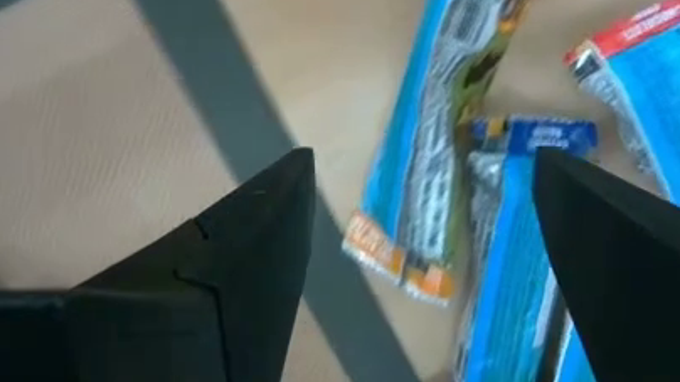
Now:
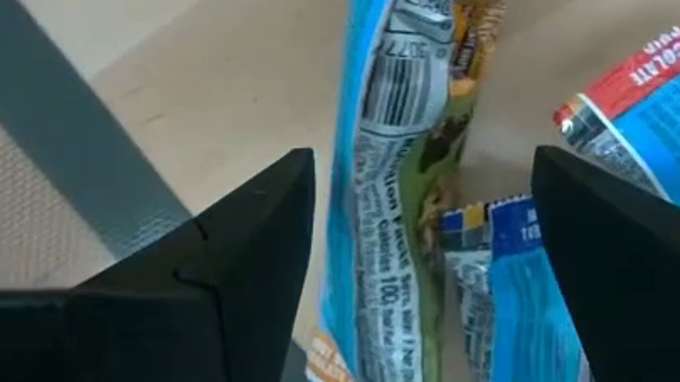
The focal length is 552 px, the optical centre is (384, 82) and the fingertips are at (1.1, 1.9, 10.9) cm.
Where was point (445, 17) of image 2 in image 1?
out of view
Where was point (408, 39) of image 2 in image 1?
out of view
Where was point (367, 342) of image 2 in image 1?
[408, 204]
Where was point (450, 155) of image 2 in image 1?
[483, 81]
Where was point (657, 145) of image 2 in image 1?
[633, 80]
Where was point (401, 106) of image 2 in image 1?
[467, 28]
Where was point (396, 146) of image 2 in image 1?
[457, 57]
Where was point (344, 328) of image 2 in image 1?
[390, 197]
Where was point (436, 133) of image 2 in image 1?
[478, 62]
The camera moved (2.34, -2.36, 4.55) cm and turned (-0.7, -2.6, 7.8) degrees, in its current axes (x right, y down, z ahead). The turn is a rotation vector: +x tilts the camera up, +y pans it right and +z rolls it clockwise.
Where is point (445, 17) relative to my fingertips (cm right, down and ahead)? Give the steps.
Match in image 1: out of view, so can't triangulate
Estimated depth ≈ 9.6 cm
Right of the camera = (x - centre x) * depth / focal length = (445 - 384) * 9.6 / 552 = 1.1 cm
Down from the camera = (y - centre y) * depth / focal length = (17 - 82) * 9.6 / 552 = -1.1 cm
From the fingertips = (right, down, depth) - fingertips = (1.1, -1.1, 9.6) - (1.1, 1.9, 10.9) = (0.0, -3.0, -1.3) cm
If I closed now, would that point be between the fingertips? no
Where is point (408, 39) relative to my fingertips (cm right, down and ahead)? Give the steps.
Match in image 1: out of view, so can't triangulate
Estimated depth ≈ 9.8 cm
Right of the camera = (x - centre x) * depth / focal length = (408 - 384) * 9.8 / 552 = 0.4 cm
Down from the camera = (y - centre y) * depth / focal length = (39 - 82) * 9.8 / 552 = -0.8 cm
From the fingertips = (right, down, depth) - fingertips = (0.4, -0.8, 9.8) - (1.1, 1.9, 10.9) = (-0.7, -2.7, -1.1) cm
If I closed now, would that point be between the fingertips? no
